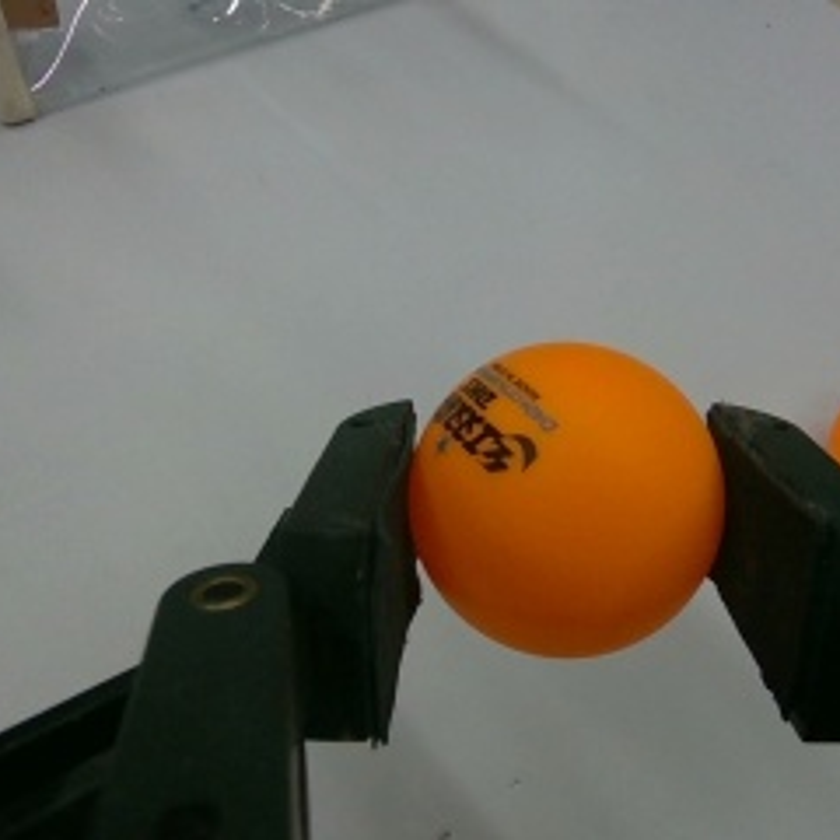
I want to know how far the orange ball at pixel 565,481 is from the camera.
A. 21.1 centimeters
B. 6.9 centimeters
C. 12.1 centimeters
B. 6.9 centimeters
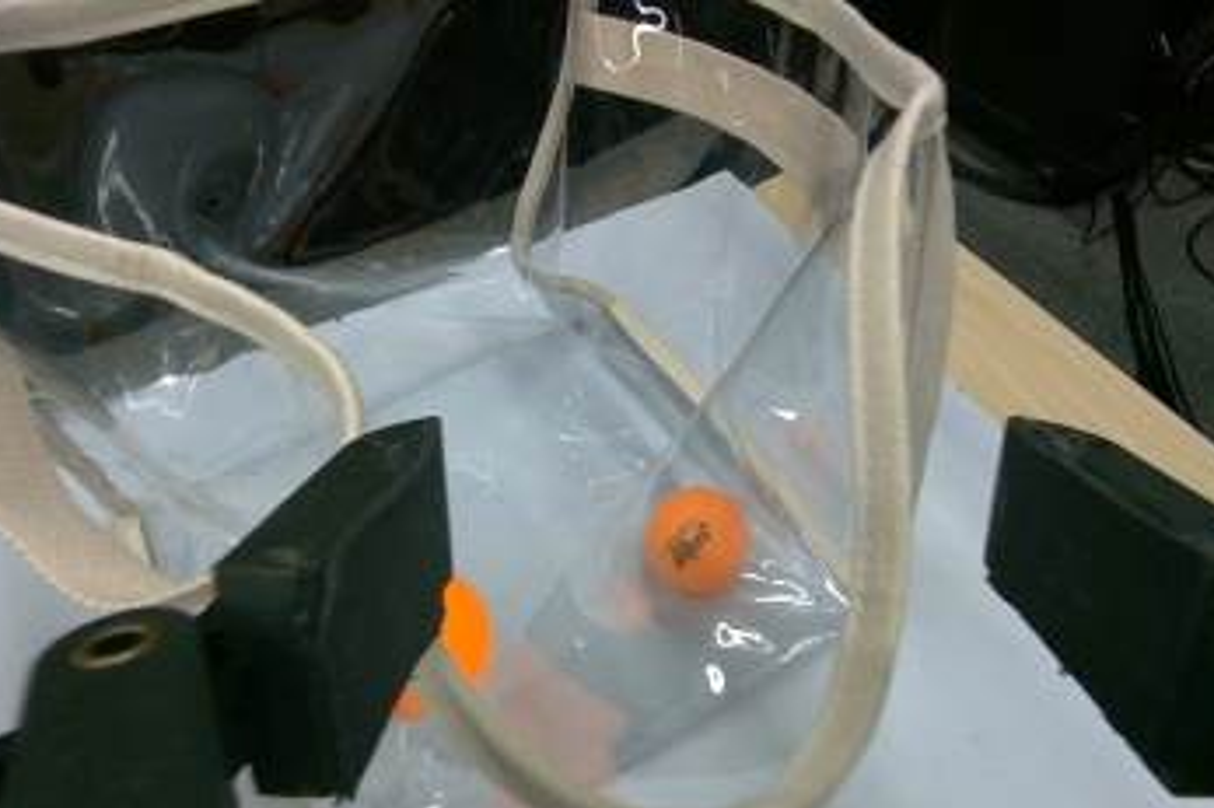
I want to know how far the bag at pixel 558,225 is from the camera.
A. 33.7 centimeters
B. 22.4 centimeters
A. 33.7 centimeters
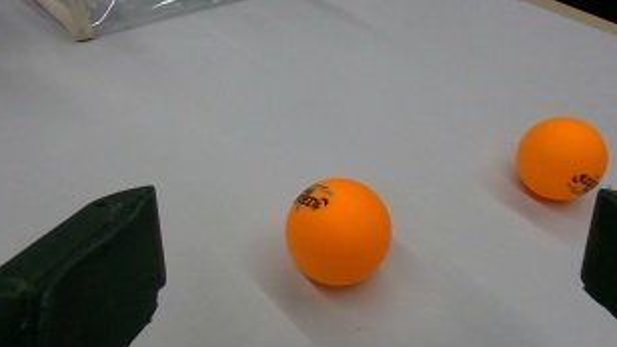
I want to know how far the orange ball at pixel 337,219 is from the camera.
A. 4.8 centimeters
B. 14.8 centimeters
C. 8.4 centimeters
B. 14.8 centimeters
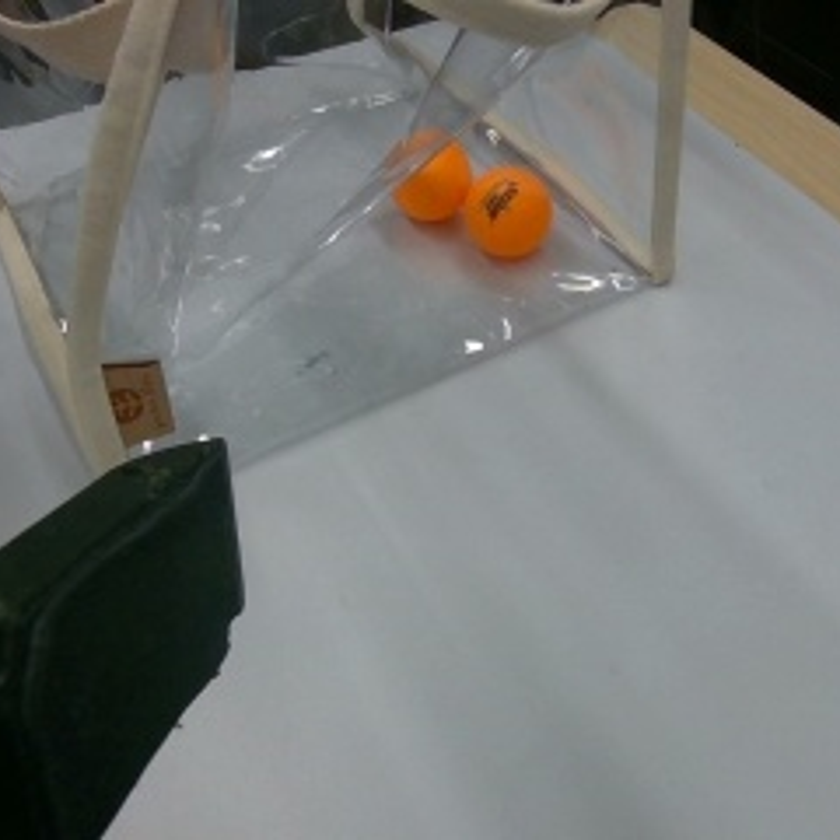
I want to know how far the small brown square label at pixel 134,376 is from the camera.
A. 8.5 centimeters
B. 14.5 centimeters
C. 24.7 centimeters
C. 24.7 centimeters
